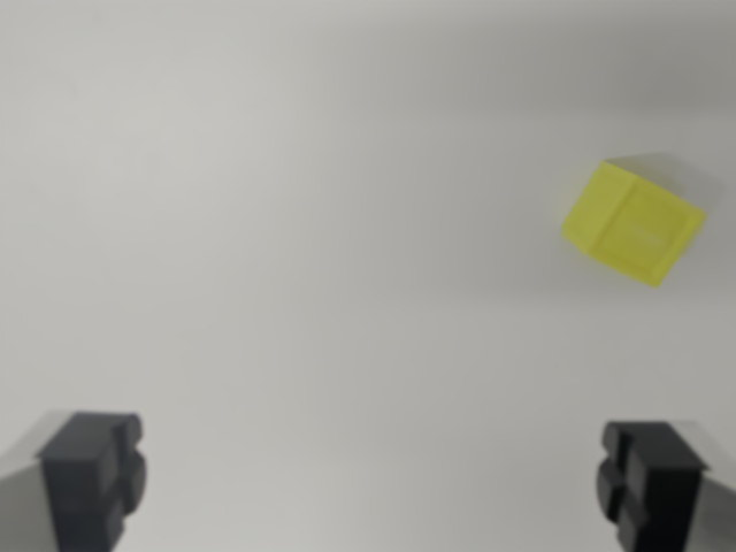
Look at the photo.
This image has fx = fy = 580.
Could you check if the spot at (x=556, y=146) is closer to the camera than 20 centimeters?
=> no
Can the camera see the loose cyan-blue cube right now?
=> no
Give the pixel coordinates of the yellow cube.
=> (x=633, y=222)
